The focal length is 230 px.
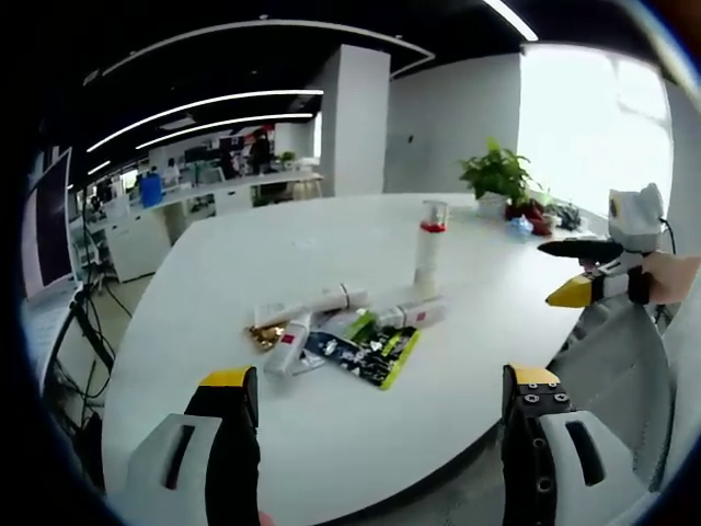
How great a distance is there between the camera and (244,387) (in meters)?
0.080

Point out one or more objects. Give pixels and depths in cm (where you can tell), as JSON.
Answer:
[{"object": "clear tube", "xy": [411, 316]}, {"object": "red label", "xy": [287, 339], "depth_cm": 26.0}, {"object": "round white table", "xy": [329, 437], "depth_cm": 18.5}, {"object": "potted plant", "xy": [498, 175], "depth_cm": 80.9}, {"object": "white pump bottle", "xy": [429, 251], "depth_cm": 38.2}, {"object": "green-black sachet", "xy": [366, 351], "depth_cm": 29.1}]

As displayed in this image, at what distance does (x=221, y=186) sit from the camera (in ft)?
6.530

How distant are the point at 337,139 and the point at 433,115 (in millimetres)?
1299

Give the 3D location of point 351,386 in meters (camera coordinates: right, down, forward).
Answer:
(-0.026, 0.136, 0.246)

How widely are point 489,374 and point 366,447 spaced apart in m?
0.181

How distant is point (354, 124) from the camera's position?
7.788 feet

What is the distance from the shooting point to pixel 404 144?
303.9 cm

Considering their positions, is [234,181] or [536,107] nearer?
[536,107]

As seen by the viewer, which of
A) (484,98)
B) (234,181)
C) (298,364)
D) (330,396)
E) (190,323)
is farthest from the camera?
(234,181)

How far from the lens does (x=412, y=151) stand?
116.83 inches

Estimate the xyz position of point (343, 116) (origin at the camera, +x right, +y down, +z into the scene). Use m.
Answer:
(-0.355, -1.789, 2.267)

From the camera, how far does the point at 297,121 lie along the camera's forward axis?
470.3cm

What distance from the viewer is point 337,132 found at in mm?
2345

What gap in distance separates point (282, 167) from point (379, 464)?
3.864 meters

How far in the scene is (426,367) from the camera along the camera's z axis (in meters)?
0.273

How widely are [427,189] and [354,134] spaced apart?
3.960 ft

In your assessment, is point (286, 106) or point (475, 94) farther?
point (286, 106)
